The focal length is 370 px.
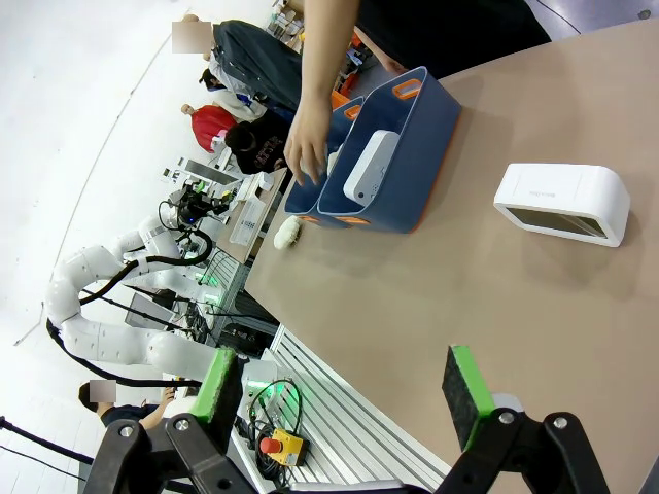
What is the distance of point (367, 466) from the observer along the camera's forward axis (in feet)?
2.094

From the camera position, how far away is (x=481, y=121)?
1.710 ft

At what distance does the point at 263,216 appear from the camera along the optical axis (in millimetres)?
2344

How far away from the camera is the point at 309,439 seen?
0.849m

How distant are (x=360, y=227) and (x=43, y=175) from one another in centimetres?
537.0

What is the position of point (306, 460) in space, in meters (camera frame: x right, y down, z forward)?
(-0.059, 0.507, 0.820)

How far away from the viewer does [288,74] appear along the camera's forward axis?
2.134m

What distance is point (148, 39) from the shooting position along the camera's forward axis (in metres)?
4.311

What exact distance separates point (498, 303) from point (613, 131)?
239 mm

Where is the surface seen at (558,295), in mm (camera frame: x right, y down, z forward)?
(227, 41, 322)

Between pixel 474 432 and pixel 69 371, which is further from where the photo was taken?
pixel 69 371

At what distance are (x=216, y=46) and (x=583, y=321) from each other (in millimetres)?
2485

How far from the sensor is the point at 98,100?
165.46 inches

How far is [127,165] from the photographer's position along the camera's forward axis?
4684 millimetres

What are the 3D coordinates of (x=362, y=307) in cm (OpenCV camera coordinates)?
(5.4, 8.8, 61.2)

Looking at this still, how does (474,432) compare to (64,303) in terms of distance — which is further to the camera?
(64,303)

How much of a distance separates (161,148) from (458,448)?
5488 mm

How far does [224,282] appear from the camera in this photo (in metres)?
2.502

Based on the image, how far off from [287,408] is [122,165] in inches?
194.04

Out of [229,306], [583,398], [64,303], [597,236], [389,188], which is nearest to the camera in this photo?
[583,398]

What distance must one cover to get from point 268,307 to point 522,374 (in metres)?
0.742

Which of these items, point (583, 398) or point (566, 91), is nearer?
point (583, 398)

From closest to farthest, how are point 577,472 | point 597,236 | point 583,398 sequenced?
point 577,472 < point 583,398 < point 597,236
